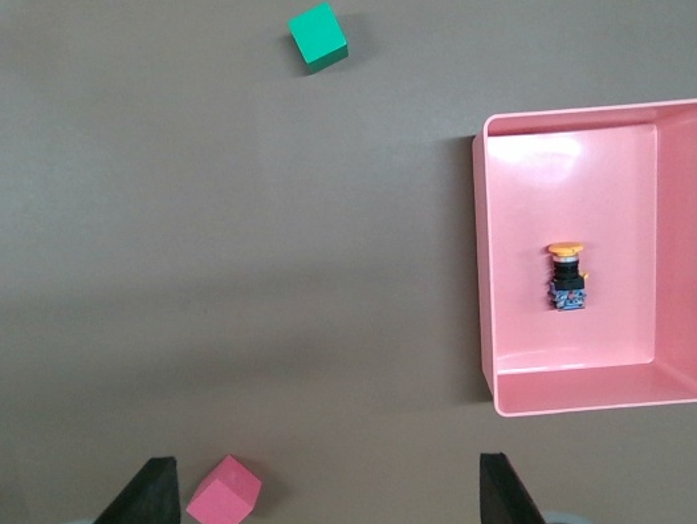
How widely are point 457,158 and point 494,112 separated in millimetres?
69

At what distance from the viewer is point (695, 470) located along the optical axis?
2.151ft

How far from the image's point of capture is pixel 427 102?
604 millimetres

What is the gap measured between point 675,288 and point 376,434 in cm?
40.8

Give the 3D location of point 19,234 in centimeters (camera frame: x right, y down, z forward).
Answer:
(-40.7, -3.4, 64.3)

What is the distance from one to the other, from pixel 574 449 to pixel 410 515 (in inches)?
9.28

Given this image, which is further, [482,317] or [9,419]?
[9,419]

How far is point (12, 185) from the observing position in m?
0.635

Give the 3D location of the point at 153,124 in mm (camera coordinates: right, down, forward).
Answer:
(-232, -164, 619)

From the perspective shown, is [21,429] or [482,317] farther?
[21,429]

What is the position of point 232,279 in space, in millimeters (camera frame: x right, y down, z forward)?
(-144, 22, 641)

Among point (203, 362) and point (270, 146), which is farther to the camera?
point (203, 362)

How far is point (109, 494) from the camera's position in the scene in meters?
0.688

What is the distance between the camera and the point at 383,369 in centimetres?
65.1

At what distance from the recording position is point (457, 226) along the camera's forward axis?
0.624 metres

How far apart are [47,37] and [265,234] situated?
0.338 metres

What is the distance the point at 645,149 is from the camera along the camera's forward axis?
60.4 centimetres

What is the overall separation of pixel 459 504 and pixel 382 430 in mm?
149

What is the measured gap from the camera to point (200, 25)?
60.0 cm

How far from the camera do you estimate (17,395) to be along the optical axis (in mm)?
673

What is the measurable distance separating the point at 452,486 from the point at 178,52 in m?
0.642
